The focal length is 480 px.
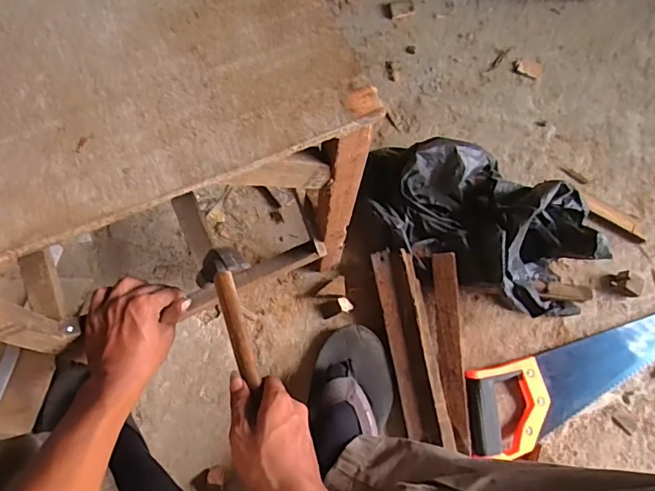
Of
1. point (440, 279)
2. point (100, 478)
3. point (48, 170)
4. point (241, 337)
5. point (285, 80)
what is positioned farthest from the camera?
point (440, 279)

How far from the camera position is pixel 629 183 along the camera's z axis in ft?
2.614

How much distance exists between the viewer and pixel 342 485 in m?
0.514

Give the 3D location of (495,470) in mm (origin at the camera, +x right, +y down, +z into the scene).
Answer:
(156, 210, 459)

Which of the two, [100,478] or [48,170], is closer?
[48,170]

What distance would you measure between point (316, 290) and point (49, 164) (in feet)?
1.506

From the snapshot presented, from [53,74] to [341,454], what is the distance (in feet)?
1.521

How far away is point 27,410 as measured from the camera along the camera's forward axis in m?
0.603

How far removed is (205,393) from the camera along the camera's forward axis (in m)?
0.642

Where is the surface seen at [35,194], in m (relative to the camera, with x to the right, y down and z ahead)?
(-0.175, -0.030, 0.275)

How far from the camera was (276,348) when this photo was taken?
67.3 centimetres

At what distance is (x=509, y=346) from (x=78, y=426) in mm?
559

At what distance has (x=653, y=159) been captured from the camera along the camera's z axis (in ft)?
2.689

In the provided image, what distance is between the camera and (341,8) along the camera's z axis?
884 millimetres

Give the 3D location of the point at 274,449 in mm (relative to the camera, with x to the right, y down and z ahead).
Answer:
(-45, 172, 401)

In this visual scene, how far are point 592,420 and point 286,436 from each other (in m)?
0.508

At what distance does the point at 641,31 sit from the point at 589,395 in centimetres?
66.9

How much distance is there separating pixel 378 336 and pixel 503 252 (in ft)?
0.655

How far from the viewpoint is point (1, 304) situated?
0.369 metres

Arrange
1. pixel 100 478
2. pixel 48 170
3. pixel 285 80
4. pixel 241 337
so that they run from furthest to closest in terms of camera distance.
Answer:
pixel 241 337, pixel 100 478, pixel 285 80, pixel 48 170

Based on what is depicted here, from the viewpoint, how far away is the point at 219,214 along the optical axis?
0.735m

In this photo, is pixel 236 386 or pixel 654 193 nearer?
pixel 236 386

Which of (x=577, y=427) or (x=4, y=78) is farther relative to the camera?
(x=577, y=427)
